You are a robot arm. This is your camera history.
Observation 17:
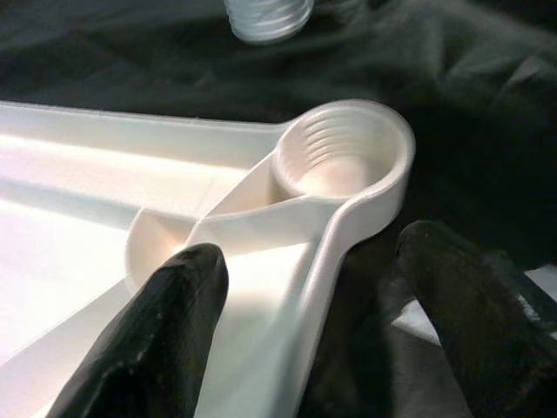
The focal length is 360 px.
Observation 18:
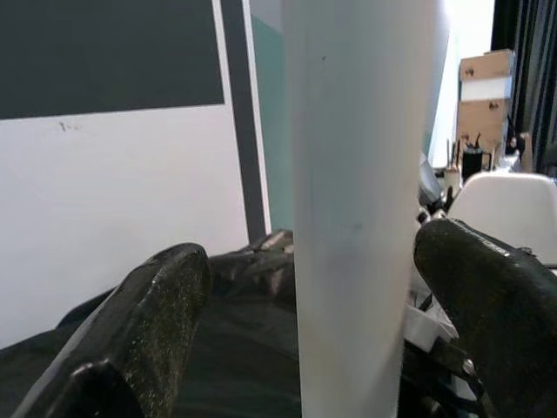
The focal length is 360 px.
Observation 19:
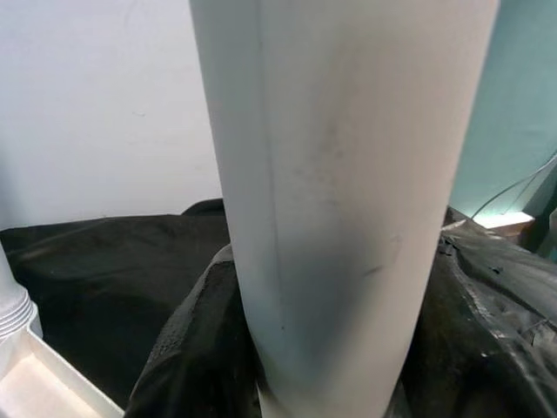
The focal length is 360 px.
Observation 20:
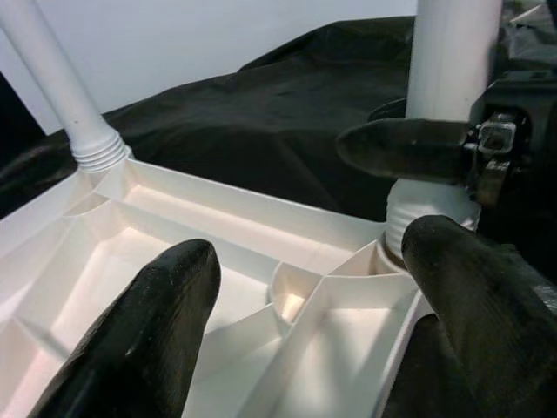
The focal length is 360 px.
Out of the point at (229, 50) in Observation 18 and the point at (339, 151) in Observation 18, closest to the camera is the point at (339, 151) in Observation 18.
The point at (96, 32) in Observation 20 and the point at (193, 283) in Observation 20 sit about 51.2cm from each other.
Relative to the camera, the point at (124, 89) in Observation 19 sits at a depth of 45.6cm.
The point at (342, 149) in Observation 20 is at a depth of 18.9cm.
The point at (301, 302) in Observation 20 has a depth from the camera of 22.0cm.
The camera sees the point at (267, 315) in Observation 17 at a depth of 12.6cm.
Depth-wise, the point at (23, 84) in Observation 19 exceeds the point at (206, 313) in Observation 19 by 33.9cm.
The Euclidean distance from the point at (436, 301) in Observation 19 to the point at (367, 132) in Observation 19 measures 3.3cm.
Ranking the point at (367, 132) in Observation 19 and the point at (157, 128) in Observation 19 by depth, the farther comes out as the point at (157, 128) in Observation 19.
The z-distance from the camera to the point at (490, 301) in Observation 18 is 7.3cm.
